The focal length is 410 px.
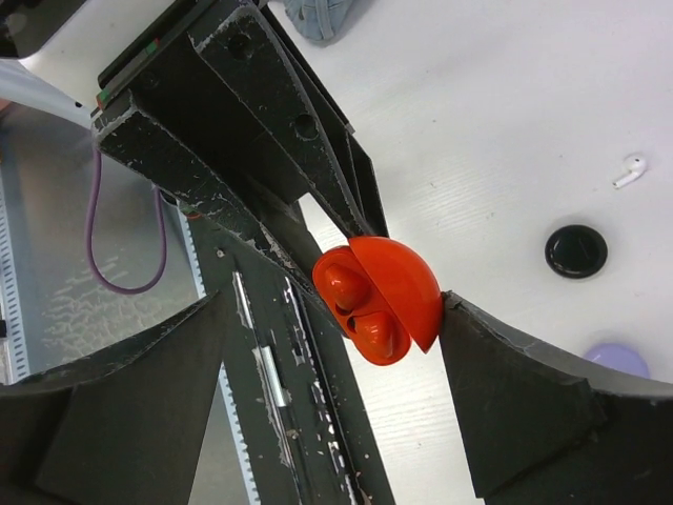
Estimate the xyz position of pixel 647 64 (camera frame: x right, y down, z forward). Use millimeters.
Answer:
(280, -170, 366)

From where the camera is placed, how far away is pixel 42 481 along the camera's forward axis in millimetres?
60

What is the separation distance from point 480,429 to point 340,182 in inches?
3.57

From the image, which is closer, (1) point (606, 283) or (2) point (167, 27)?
(2) point (167, 27)

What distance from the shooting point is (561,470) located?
70mm

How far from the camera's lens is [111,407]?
72 mm

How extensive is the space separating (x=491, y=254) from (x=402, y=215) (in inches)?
3.87

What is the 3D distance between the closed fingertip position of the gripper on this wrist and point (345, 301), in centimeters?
0.6

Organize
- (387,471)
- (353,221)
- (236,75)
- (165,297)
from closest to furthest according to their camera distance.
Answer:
(236,75) → (353,221) → (387,471) → (165,297)

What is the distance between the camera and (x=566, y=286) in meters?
0.374

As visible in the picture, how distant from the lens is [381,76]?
459mm

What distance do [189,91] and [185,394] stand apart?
98 mm

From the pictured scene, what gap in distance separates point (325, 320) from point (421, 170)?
7.60 inches

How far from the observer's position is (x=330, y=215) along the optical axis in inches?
6.04

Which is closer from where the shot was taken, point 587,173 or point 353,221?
point 353,221

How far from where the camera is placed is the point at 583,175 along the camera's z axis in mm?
377

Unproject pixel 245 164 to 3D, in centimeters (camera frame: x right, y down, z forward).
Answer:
(-3.9, -3.8, 17.5)

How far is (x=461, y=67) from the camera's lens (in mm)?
428

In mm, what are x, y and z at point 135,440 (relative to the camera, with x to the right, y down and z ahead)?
(-40, 37, 80)

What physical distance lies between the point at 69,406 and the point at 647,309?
422 mm

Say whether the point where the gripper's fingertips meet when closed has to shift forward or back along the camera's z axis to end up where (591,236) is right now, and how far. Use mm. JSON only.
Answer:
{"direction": "forward", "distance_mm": 206}

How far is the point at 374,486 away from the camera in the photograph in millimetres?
424

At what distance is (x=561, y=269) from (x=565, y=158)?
0.352ft

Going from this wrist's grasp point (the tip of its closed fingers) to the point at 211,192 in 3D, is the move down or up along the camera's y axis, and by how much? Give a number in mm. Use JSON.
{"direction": "up", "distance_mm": 39}

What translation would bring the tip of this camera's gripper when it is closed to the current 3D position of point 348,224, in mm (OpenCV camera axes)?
(6, -28, 3)

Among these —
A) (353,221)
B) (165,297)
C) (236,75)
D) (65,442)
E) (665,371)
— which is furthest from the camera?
(165,297)

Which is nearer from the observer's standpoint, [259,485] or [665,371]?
[665,371]
